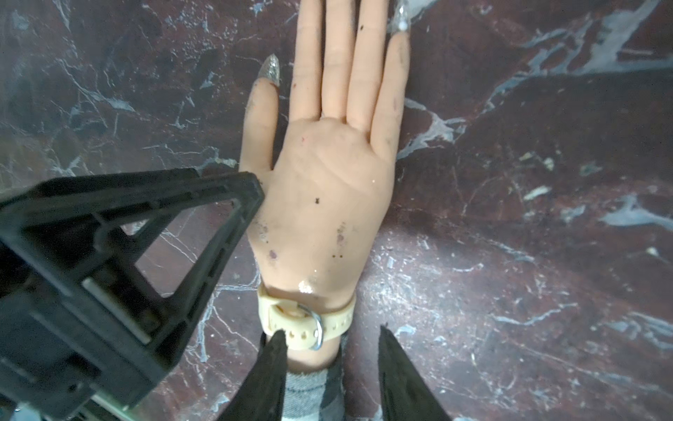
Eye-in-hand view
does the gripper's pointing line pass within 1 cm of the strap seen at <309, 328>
no
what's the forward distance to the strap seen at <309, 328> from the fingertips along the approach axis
0.020 m
